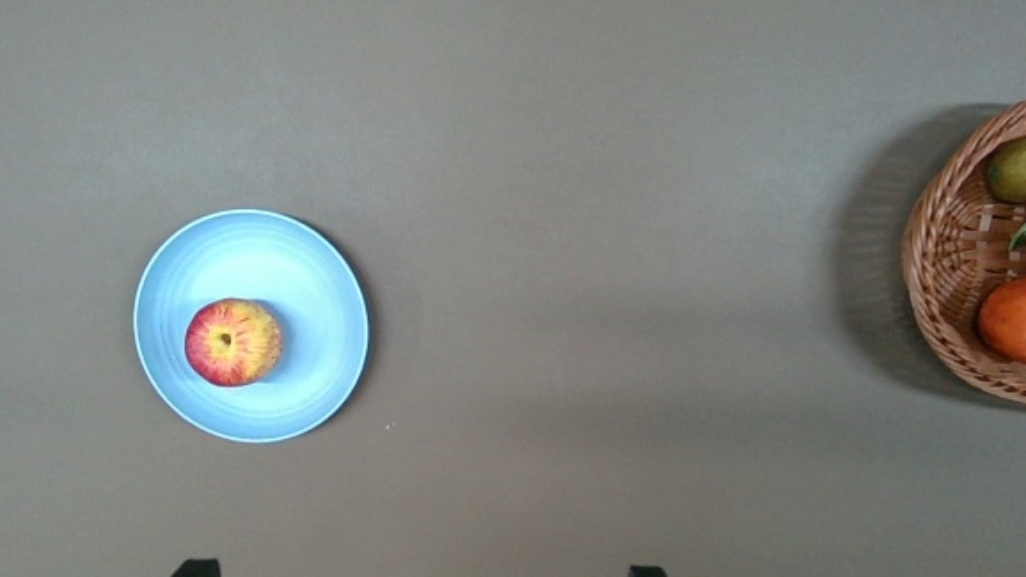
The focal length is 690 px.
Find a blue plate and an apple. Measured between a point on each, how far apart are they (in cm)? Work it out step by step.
Blue plate: at (260, 256), depth ≈ 59.1 cm
Apple: at (233, 345), depth ≈ 54.5 cm
Offset across the image ≈ 7.7 cm
Depth offset = 59.1 − 54.5 = 4.6 cm
Total distance = √(offset across the image² + depth offset²) = √(7.7² + 4.6²) = 9.0 cm
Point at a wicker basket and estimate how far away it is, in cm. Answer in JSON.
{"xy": [957, 231], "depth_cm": 57.4}
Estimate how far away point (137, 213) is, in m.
0.59
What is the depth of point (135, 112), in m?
0.57
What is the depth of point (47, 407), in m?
0.62
